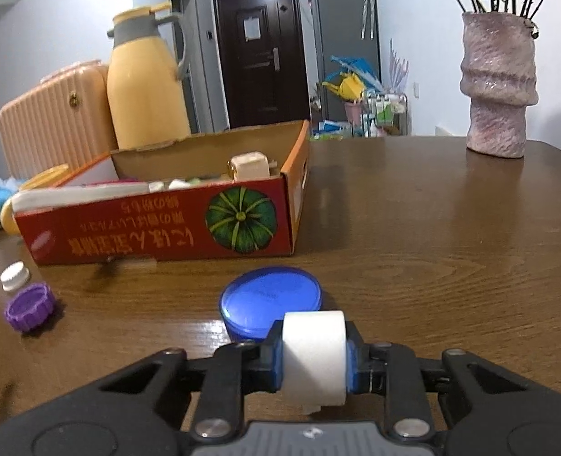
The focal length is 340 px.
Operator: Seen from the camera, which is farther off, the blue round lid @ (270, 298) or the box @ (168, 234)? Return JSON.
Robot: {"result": "box"}
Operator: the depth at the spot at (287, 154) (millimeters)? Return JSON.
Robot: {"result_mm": 466}
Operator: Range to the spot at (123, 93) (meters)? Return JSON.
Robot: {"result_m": 0.51}
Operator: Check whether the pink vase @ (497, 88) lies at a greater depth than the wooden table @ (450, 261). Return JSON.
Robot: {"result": true}
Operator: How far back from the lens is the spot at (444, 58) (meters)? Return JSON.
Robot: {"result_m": 1.18}
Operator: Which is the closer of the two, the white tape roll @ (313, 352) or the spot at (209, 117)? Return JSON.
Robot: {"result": "white tape roll @ (313, 352)"}
